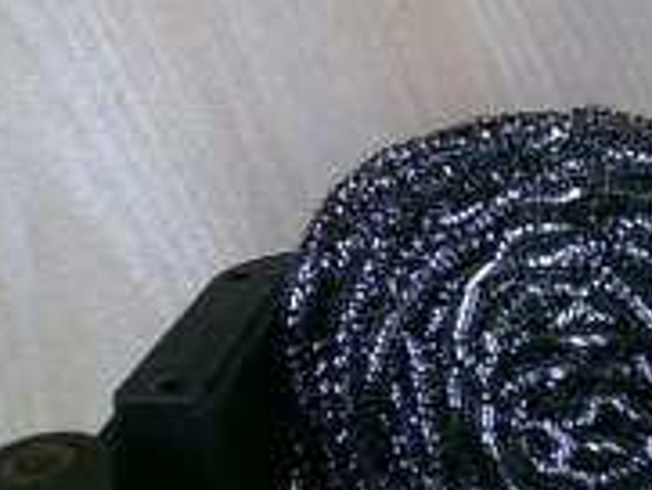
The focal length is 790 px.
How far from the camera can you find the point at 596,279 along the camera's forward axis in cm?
6.1

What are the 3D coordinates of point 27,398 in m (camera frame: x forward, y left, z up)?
(0.125, 0.044, -0.023)

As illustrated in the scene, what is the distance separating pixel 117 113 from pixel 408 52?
4.5 cm

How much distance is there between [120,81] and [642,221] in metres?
0.088

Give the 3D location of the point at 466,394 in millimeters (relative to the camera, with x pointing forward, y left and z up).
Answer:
(64, -12, -12)

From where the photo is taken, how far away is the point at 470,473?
2.53 inches

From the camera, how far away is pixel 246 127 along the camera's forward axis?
0.396ft

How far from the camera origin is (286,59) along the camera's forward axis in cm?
12.0

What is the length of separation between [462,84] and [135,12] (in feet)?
0.168

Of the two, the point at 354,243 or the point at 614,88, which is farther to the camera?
the point at 614,88

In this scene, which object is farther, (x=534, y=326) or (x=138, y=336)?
(x=138, y=336)

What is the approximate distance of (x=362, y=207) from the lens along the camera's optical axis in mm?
70

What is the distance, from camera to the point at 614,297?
6.1cm

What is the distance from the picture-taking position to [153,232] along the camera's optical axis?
12.3cm

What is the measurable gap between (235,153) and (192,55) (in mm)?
16

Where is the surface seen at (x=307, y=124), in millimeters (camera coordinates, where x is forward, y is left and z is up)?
(119, 2, 18)

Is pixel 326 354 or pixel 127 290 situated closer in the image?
pixel 326 354

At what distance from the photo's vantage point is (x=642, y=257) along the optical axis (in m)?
0.061

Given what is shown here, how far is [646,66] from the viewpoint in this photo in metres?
0.109

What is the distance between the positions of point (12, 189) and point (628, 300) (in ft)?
0.323

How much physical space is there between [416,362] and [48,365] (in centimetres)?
7.7
